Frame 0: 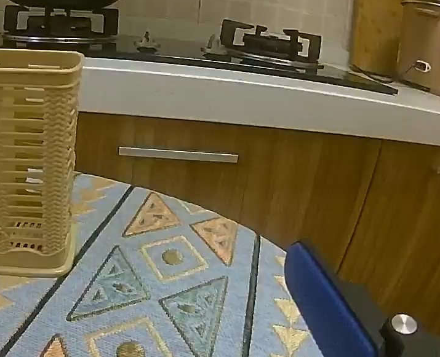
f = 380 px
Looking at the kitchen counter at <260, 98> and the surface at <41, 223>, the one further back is the kitchen counter at <260, 98>.
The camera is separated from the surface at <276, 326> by twenty-five centimetres.
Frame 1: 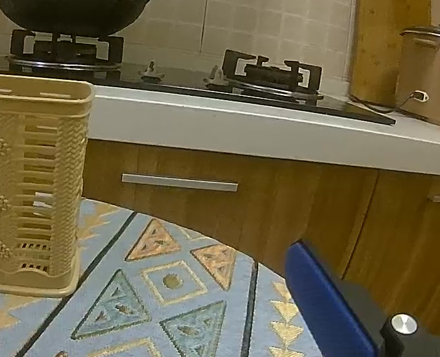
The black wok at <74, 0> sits fifty-three centimetres from the camera.
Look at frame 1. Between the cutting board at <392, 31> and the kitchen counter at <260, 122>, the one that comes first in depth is the kitchen counter.
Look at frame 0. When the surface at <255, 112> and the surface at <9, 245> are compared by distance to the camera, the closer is the surface at <9, 245>.
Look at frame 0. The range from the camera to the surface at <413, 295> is seventy centimetres.
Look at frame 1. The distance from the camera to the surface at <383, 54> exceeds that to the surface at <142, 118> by sixty-five centimetres.
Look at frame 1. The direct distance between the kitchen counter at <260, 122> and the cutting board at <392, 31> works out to eighty-eight centimetres.
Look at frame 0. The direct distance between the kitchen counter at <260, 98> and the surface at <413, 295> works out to fifty-eight centimetres.
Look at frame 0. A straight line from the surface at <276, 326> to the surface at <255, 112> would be twenty-six centimetres long.
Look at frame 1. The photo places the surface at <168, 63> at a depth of ninety-eight centimetres.
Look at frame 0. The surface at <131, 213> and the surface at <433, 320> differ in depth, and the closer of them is the surface at <131, 213>.
